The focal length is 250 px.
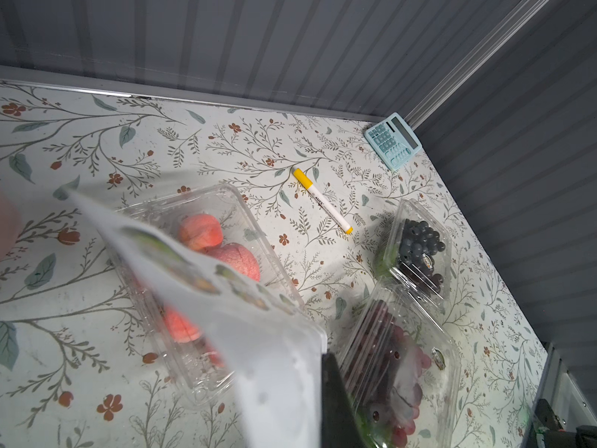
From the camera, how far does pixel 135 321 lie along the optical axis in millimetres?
256

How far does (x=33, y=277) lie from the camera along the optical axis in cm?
23.9

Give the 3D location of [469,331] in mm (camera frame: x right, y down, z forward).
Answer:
(354, 208, 489)

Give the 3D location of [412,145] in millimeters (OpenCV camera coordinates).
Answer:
(309, -198, 655)

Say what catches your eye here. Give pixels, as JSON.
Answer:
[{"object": "sticker sheet", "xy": [263, 349]}]

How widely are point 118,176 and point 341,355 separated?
1.071 feet

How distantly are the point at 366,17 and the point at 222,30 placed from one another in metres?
0.258

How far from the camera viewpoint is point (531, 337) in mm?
596

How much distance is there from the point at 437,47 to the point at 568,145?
0.385 m

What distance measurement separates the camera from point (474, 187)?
0.725 metres

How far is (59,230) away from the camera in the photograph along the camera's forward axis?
10.27 inches

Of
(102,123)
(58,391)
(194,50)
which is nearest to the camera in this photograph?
(58,391)

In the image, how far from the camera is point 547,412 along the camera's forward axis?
48.2 cm

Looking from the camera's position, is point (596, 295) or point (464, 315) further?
point (596, 295)

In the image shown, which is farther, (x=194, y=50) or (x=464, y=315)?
(x=464, y=315)

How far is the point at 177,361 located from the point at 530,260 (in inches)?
33.56

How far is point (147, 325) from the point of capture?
25.9 cm

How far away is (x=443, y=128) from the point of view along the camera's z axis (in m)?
0.767
